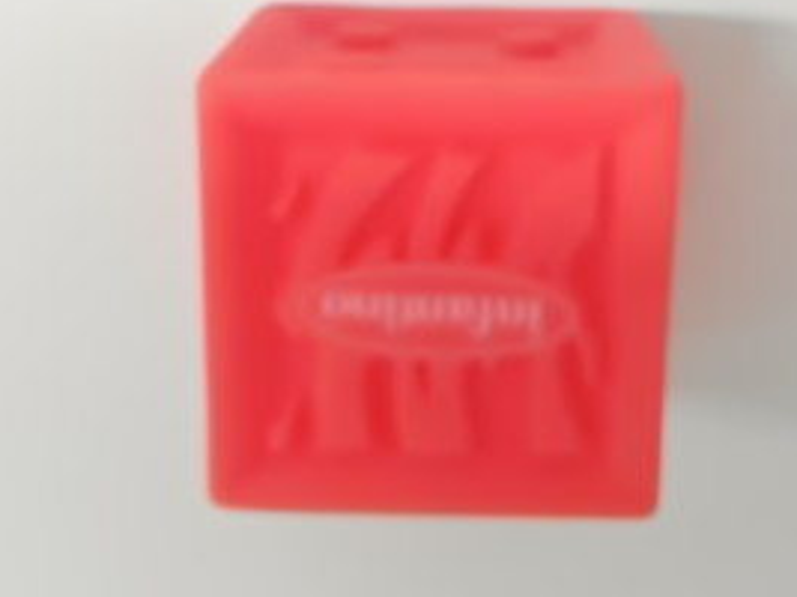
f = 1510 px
Confirm or deny: the red cube @ (440, 186) is wider than 30 mm. (Y/N)
Y

